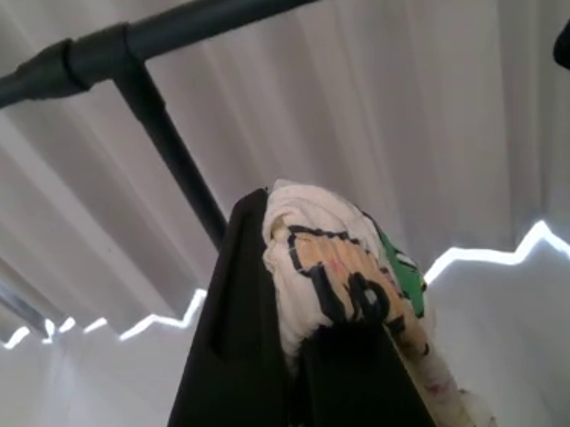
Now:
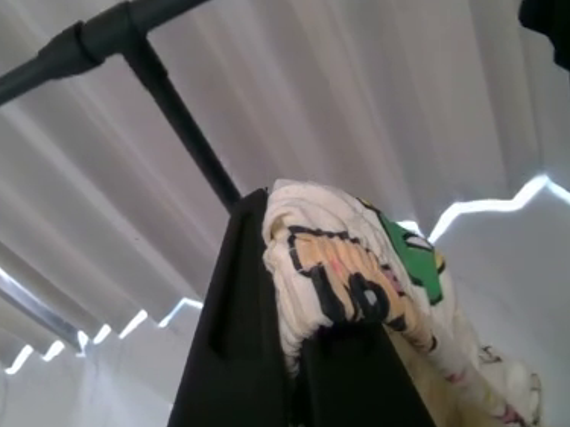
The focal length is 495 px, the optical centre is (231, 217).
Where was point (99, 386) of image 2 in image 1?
[60, 379]
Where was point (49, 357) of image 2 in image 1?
[11, 345]
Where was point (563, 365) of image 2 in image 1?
[529, 398]
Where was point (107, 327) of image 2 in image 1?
[71, 320]
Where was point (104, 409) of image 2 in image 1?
[63, 403]
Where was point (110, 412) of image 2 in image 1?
[69, 407]
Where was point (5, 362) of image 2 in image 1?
out of view
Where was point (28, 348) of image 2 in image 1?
out of view
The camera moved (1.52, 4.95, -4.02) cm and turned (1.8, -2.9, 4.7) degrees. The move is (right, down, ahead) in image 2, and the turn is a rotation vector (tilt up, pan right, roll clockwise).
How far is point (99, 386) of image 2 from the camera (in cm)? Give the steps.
Same point in image 1: (60, 379)
Lens distortion: small
Corrected for the turn = (60, 379) rotated by (-1.8, 2.9, -4.7) degrees = (100, 406)
Parallax in y = 406 - 386 = 20 px
Pixels from centre = 406 - 217 = 189 px
Depth = (focal length · move down - pixels from centre · move ahead) / parallax = (495 · 4.95 - 189 · (-4.02)) / 20 = (2450.25 - (-759.78)) / 20 = 3210.03 / 20 = 160.5 cm
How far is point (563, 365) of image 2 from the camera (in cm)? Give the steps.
Same point in image 1: (529, 398)
Lens distortion: small
Corrected for the turn = (529, 398) rotated by (-1.8, 2.9, -4.7) degrees = (583, 395)
Parallax in y = 395 - 365 = 30 px
Pixels from centre = 395 - 217 = 178 px
Depth = (focal length · move down - pixels from centre · move ahead) / parallax = (495 · 4.95 - 178 · (-4.02)) / 30 = (2450.25 - (-715.56)) / 30 = 3165.81 / 30 = 105.5 cm
